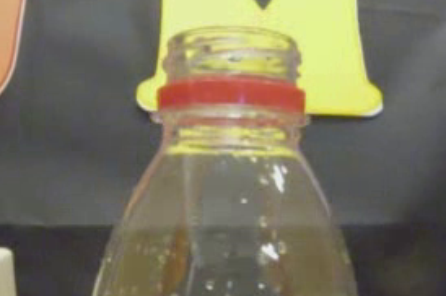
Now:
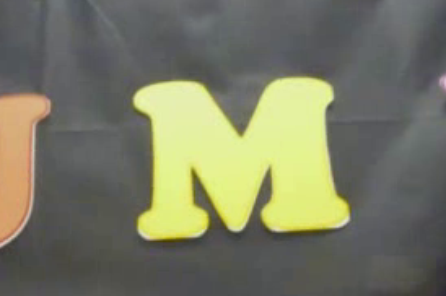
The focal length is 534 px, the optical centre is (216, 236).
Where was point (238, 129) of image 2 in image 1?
[260, 1]
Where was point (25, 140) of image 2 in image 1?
[14, 1]
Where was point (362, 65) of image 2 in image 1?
out of view
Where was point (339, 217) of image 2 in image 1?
[370, 104]
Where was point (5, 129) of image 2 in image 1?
out of view
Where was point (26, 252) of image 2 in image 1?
[1, 125]
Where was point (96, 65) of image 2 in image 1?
out of view
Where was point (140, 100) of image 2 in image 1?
out of view
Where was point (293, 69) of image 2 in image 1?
out of view
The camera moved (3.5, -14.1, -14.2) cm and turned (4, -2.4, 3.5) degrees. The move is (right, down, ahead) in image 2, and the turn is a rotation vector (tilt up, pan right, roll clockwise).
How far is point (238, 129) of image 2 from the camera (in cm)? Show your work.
Match in image 1: (260, 1)
Lens distortion: too large to triangulate
Estimated depth: about 87.8 cm
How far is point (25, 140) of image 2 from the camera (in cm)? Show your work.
Match in image 1: (14, 1)
Lens distortion: too large to triangulate
Estimated depth: about 86.3 cm
